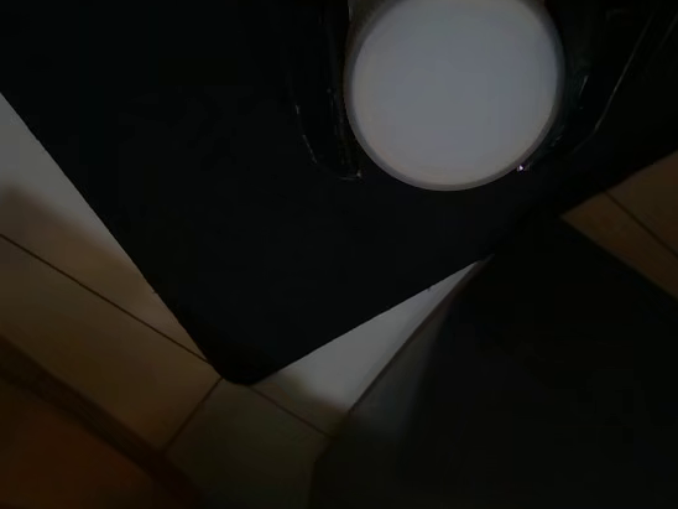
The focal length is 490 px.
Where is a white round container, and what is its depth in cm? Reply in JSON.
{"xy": [453, 83], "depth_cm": 7.2}
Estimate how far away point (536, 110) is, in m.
0.073
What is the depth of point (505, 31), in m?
0.068
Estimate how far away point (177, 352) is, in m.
0.765
